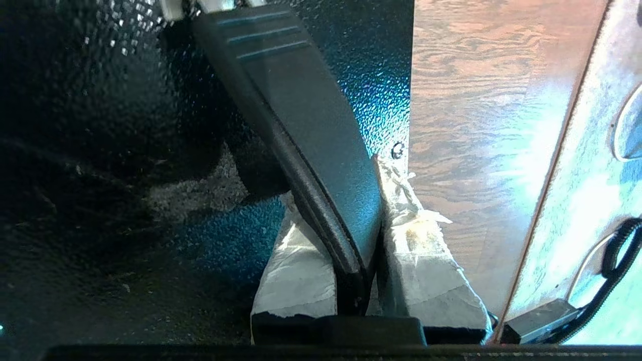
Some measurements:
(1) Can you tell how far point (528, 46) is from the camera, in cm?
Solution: Approximately 51.6 cm.
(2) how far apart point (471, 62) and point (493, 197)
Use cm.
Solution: It's about 26.0 cm.
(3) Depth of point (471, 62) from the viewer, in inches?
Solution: 19.4 in.
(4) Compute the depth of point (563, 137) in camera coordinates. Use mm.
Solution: Its depth is about 618 mm.
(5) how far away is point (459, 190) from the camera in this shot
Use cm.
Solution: Around 57.6 cm.
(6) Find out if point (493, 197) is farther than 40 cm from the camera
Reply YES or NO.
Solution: YES.
